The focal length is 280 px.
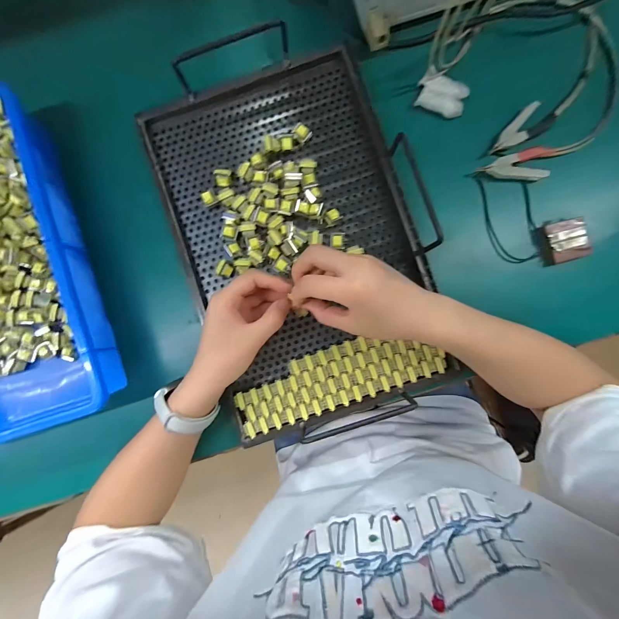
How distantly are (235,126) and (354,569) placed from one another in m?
0.48

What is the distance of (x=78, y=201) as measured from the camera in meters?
0.35

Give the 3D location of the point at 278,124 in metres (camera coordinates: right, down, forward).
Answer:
(-0.039, -0.231, 0.351)

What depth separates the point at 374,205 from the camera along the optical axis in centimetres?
34.7

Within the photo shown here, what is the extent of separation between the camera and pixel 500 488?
27.5 centimetres

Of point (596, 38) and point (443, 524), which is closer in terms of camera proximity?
point (443, 524)

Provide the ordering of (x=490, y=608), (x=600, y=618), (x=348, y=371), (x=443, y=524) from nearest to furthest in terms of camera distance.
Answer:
(x=600, y=618), (x=490, y=608), (x=443, y=524), (x=348, y=371)

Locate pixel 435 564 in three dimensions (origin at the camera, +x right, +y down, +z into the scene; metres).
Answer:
(0.099, 0.199, 0.219)

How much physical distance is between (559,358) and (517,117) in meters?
0.29

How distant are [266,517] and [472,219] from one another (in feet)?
1.48

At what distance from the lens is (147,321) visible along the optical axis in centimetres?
39.3

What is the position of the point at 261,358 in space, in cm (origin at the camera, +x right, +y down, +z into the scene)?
(-6.0, 6.1, 34.7)

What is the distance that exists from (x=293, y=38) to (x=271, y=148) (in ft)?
0.55

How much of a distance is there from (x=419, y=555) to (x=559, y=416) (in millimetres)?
187

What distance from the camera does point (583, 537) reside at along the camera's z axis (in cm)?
18.8

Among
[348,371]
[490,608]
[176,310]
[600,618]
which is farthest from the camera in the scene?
[176,310]

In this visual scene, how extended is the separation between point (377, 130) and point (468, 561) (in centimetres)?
41.6

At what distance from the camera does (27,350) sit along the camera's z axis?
1.098 ft

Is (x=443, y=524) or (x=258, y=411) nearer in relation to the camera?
(x=443, y=524)

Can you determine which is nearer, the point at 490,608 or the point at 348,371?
the point at 490,608

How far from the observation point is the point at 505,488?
27.1 cm

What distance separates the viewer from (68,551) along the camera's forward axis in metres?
0.27

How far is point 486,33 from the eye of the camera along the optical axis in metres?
0.35
